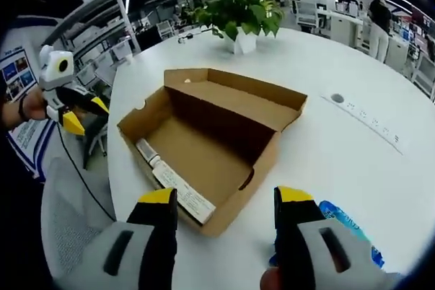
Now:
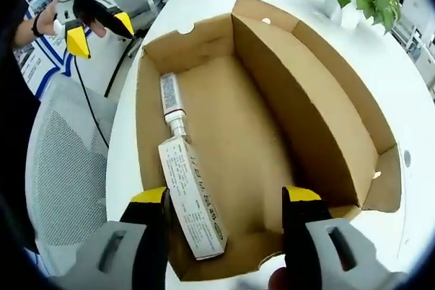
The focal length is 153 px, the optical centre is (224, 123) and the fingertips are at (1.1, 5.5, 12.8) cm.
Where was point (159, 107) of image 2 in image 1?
[143, 159]
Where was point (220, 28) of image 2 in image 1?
[162, 98]
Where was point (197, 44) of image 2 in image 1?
[151, 113]
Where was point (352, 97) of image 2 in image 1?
[264, 95]
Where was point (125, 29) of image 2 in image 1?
[102, 109]
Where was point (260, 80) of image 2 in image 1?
[201, 121]
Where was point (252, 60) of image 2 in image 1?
[191, 111]
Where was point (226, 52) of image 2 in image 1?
[171, 113]
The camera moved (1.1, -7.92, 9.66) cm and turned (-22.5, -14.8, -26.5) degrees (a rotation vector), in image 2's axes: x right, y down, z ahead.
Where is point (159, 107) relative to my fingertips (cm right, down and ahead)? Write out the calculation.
Same point in image 1: (143, 159)
Lens distortion: noticeable, but triangulation still works here
With the camera's turn undone = (143, 159) rotated by (22.5, 14.8, 26.5) degrees = (193, 71)
Parallax in y = 71 - 107 = -36 px
Pixels from centre = 71 - 123 = -52 px
Depth = (focal length * move down - pixels from centre * move ahead) / parallax = (153 * (-7.92) - (-52) * 9.66) / (-36) = (-1211.76 - (-502.32)) / (-36) = -709.44 / (-36) = 19.7 cm
Right of the camera ~ -9.0 cm
Down from the camera ~ -2.1 cm
Offset = (right, down, depth) - fingertips = (-9.0, -2.1, 19.7) - (1.1, 5.5, 12.8) = (-10.1, -7.6, 6.9) cm
Would closing now pinch that exact spot? no
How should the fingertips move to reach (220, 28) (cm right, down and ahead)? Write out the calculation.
Same point in image 1: (162, 98)
Lens distortion: too large to triangulate
Depth ~ 21.0 cm
Right of the camera ~ -0.7 cm
Down from the camera ~ -15.2 cm
Offset = (right, down, depth) - fingertips = (-0.7, -15.2, 21.0) - (1.1, 5.5, 12.8) = (-1.8, -20.7, 8.2) cm
Would closing now pinch that exact spot? no
